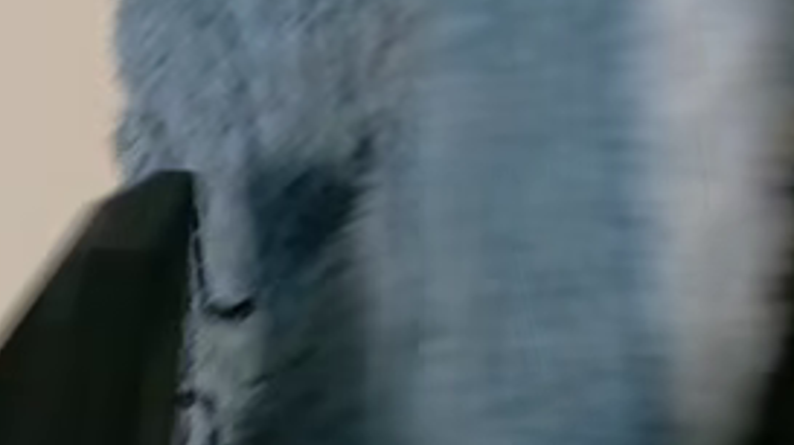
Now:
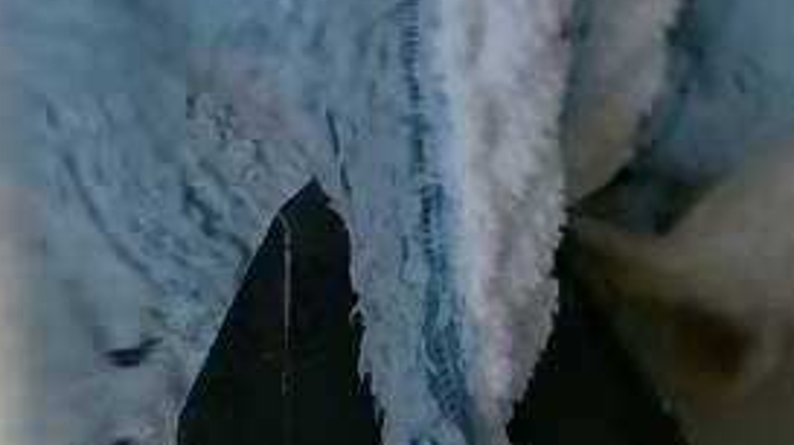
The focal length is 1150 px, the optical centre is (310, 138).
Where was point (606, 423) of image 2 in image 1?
on the gripper
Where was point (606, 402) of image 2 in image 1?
on the gripper
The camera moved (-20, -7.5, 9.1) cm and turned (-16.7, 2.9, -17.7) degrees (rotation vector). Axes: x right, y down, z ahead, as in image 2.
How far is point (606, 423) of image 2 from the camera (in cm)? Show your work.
In image 1: it moves with the camera, so can't triangulate
Estimated depth ≈ 8.5 cm
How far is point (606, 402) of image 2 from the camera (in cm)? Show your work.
In image 1: it moves with the camera, so can't triangulate
Estimated depth ≈ 8.7 cm
